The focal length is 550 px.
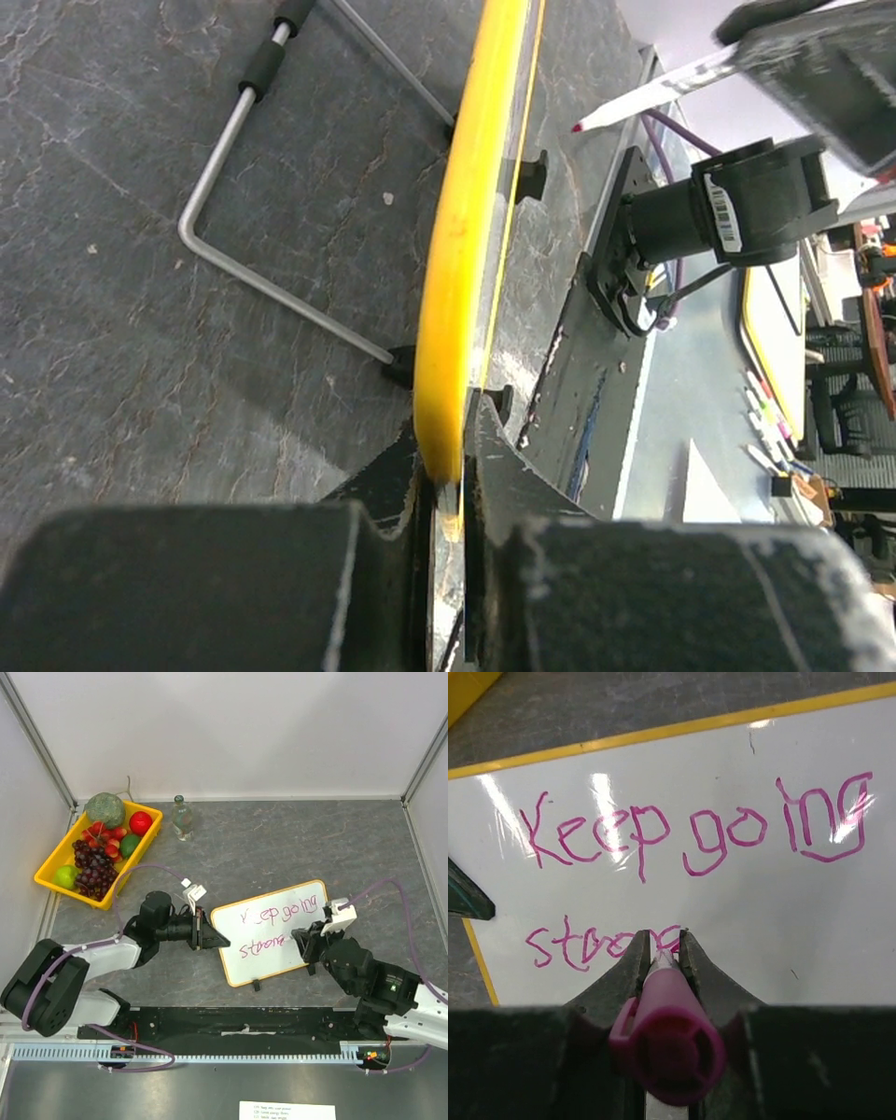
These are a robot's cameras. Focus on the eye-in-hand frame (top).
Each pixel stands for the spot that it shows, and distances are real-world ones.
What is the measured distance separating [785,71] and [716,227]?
0.237 m

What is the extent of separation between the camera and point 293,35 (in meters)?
0.241

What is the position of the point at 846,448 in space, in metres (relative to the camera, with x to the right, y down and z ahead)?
(2.449, 0.700, 3.414)

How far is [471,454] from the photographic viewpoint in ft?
0.337

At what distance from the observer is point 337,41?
263 mm

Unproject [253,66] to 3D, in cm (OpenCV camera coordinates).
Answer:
(-8.2, -10.9, 21.9)

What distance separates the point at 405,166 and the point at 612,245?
0.719ft

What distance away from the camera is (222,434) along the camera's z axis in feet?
0.628

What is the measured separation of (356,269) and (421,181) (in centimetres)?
7.4

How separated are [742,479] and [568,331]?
40.1 centimetres

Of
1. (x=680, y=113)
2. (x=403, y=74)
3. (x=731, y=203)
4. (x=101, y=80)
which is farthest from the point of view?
(x=680, y=113)

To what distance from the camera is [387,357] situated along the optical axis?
253mm

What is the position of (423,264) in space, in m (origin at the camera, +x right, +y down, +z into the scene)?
(-0.017, -0.038, 0.284)

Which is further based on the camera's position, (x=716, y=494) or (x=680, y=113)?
(x=680, y=113)

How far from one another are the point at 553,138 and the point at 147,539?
0.432 metres

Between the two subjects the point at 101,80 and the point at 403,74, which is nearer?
the point at 101,80

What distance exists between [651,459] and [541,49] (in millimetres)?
343

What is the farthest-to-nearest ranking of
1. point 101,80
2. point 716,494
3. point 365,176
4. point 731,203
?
point 716,494
point 731,203
point 365,176
point 101,80

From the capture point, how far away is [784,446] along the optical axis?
780 mm

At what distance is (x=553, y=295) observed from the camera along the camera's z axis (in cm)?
38.1

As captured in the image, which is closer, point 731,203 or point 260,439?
point 260,439

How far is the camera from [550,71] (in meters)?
0.435

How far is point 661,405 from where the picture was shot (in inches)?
19.30
